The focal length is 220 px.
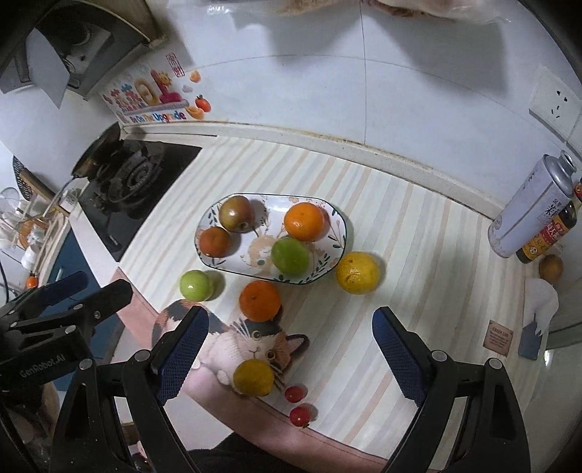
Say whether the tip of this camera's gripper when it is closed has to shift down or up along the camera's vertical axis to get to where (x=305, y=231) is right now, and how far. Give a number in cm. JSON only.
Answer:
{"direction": "up", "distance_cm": 6.1}

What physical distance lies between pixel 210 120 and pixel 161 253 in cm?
41.1

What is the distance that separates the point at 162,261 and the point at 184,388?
0.270 metres

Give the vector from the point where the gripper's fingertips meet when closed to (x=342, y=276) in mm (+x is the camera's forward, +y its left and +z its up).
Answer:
(173, -72, -3)

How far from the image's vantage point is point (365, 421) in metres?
0.245

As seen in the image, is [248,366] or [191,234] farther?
[191,234]

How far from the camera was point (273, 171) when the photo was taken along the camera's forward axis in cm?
47.8

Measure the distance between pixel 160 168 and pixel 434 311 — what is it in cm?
76.1

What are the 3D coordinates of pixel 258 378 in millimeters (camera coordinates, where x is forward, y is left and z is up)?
(262, 41, -176)

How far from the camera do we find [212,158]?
549mm

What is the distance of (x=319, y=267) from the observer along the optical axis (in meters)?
0.349

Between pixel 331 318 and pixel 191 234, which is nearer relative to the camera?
pixel 331 318

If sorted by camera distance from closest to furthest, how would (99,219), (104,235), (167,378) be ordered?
(167,378) < (104,235) < (99,219)

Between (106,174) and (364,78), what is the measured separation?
963mm

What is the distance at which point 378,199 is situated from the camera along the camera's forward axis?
39.7 cm

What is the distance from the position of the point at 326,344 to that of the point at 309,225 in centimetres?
18.2

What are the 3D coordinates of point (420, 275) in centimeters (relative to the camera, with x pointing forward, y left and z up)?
(32.3, -21.4, -4.6)

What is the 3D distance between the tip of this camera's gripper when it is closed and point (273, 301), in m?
0.194

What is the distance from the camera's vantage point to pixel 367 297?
328 millimetres

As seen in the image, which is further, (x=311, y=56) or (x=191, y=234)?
(x=191, y=234)

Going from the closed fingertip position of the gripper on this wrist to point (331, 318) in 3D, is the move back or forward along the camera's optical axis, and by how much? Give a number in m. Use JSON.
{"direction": "forward", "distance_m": 0.198}

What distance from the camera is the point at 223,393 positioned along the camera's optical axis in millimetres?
301

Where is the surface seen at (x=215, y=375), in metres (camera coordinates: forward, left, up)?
(0.317, 0.123, -0.214)

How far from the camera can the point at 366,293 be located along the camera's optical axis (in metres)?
0.304

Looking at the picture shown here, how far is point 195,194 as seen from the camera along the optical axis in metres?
0.501

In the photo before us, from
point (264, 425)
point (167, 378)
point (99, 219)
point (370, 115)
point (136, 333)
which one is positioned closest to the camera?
point (167, 378)

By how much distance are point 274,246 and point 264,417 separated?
273mm
